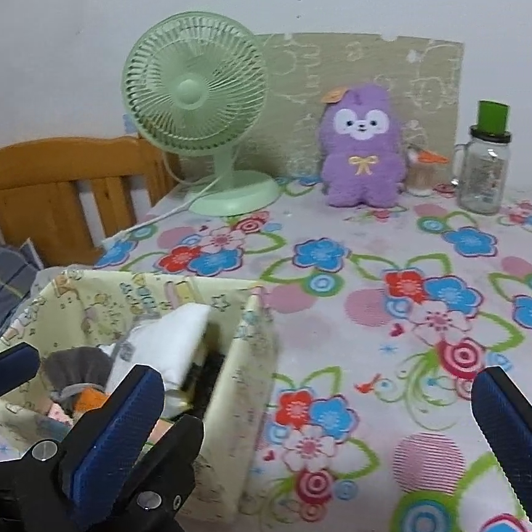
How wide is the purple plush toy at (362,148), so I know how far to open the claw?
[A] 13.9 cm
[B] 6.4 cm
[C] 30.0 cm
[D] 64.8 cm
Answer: [A] 13.9 cm
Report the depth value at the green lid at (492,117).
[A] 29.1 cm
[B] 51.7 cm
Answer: [B] 51.7 cm
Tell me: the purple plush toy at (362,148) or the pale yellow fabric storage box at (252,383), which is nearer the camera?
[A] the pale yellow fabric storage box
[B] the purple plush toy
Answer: [A] the pale yellow fabric storage box
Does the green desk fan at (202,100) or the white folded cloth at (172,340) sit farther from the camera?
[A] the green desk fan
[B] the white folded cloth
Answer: [A] the green desk fan
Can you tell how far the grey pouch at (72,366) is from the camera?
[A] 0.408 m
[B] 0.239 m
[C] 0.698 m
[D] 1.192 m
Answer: [B] 0.239 m
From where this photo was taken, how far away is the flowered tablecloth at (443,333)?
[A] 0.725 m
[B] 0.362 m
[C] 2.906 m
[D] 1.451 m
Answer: [B] 0.362 m
